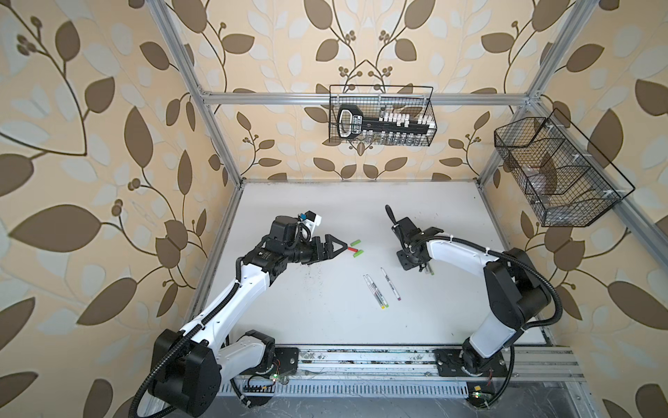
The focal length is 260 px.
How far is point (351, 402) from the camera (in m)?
0.689
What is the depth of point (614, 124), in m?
0.648
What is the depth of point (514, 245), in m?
1.043
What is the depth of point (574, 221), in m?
0.666
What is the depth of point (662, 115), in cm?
55.4
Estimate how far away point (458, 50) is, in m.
0.835
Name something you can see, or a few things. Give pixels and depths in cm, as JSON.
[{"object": "aluminium base rail", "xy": [318, 371], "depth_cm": 74.0}, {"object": "black tool in basket", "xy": [352, 123], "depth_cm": 86.0}]
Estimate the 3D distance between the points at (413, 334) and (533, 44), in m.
0.998
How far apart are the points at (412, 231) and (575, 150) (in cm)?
50.9
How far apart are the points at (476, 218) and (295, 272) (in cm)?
79.1
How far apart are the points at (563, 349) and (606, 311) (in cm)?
19.9
